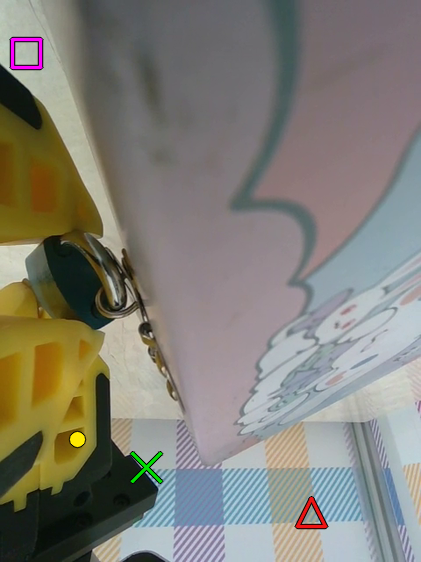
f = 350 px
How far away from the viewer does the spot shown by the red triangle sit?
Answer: 636 mm.
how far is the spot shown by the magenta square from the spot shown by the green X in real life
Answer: 673 mm.
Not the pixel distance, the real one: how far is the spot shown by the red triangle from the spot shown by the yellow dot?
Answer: 686 mm.
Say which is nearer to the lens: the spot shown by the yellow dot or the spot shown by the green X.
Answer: The spot shown by the yellow dot.
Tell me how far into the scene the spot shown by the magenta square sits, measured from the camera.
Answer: 118 mm.
